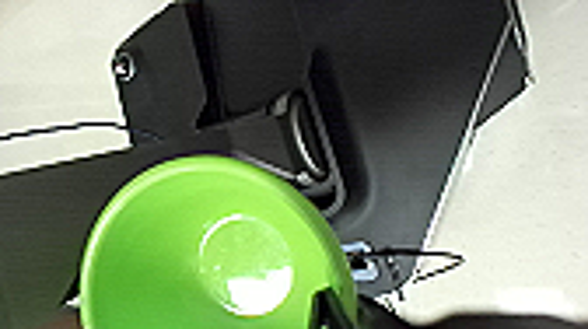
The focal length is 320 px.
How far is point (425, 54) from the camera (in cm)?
36.9
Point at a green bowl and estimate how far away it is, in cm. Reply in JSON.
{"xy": [218, 253], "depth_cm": 18.0}
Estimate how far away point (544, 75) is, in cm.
55.7
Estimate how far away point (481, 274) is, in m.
0.668
